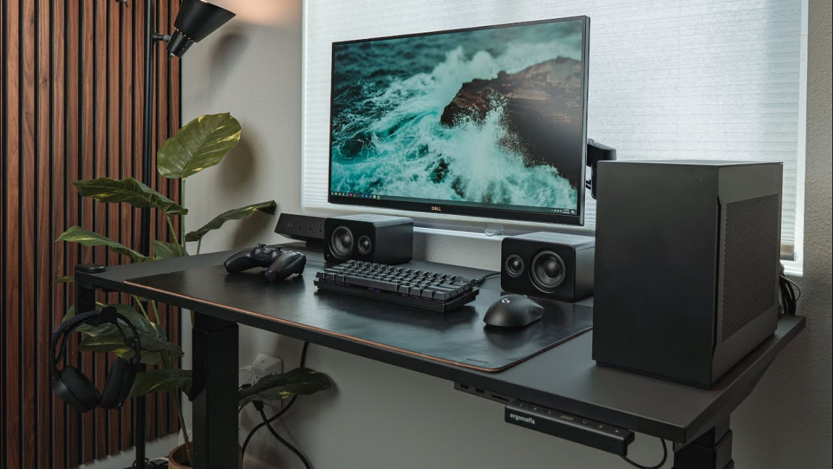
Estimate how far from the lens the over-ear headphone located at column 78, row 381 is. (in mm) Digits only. 1849
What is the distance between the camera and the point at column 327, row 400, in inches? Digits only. 100.5
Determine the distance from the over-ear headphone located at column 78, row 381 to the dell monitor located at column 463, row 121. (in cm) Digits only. 88.6
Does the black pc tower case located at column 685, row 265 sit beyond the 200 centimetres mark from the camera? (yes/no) no
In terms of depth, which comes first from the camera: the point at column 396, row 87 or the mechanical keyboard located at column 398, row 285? mechanical keyboard located at column 398, row 285
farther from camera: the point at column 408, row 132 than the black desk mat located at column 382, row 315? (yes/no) yes
